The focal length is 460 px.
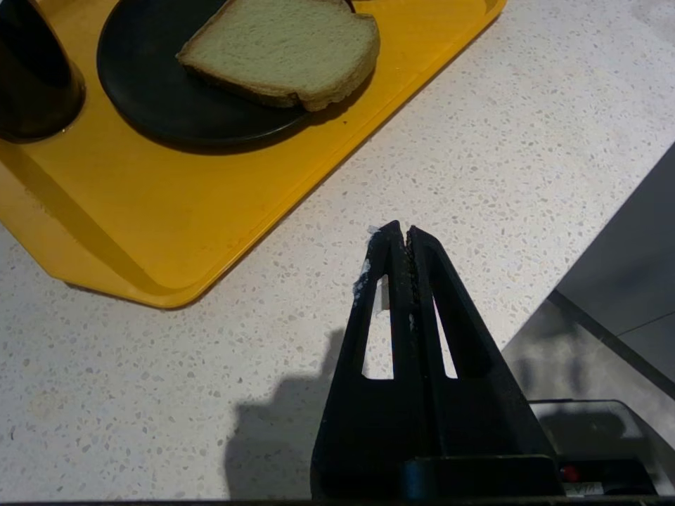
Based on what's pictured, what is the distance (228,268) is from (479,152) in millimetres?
201

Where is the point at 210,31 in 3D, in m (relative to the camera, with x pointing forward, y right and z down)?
(0.361, -0.098, -0.172)

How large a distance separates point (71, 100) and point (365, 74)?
0.735ft

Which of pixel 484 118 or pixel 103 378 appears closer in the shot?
pixel 103 378

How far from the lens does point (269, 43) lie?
1.160 feet

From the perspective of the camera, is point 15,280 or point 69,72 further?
point 69,72

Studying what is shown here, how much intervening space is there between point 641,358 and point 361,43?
1.03 metres

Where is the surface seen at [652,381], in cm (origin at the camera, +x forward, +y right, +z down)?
(100.1, 72.6, 29.5)

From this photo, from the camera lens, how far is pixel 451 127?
1.143 feet

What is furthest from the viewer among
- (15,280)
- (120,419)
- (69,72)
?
(69,72)

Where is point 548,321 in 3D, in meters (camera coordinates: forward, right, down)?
(1.076, 0.511, 0.166)

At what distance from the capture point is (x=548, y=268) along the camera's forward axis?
29.9cm

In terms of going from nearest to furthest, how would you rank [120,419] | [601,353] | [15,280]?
[120,419], [15,280], [601,353]

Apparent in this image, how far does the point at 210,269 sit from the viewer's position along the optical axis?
0.30 meters

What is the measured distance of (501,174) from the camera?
0.33 metres

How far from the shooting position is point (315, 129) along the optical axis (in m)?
0.35

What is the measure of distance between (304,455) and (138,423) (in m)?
0.10

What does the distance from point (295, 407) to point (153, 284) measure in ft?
0.41

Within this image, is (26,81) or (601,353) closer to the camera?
(26,81)

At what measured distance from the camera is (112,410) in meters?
0.28

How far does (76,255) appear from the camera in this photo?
0.986ft

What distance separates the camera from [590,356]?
1.04 meters

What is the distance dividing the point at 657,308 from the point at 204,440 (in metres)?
0.86
